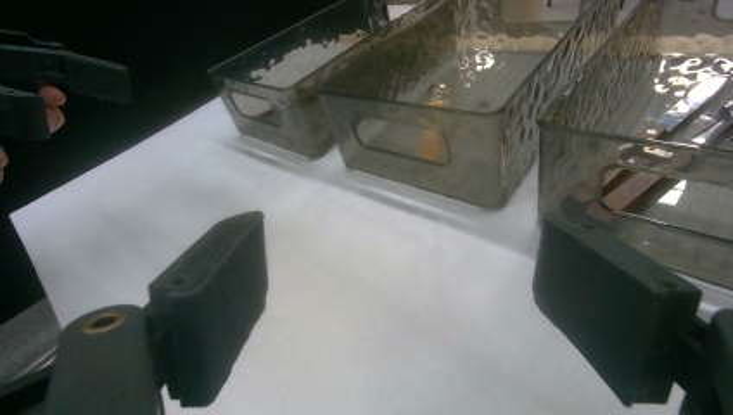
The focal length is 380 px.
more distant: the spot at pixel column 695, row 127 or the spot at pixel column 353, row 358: spot at pixel column 695, row 127
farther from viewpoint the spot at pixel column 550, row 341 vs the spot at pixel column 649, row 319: spot at pixel column 550, row 341
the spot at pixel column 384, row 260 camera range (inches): 9.9
